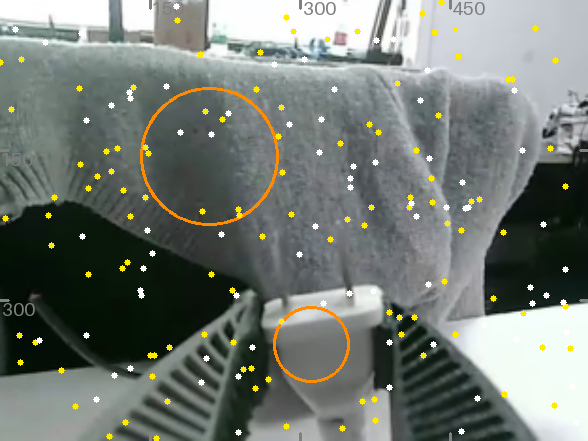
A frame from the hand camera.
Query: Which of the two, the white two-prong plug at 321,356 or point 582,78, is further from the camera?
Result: Point 582,78.
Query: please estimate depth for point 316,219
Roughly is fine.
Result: 0.36 m.
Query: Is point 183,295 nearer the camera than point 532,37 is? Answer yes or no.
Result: Yes.
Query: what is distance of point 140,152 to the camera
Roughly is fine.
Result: 0.36 m.
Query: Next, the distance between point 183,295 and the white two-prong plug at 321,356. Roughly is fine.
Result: 0.34 m.
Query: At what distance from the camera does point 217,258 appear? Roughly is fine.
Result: 0.39 m.
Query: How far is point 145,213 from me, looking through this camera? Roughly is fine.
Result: 0.37 m.
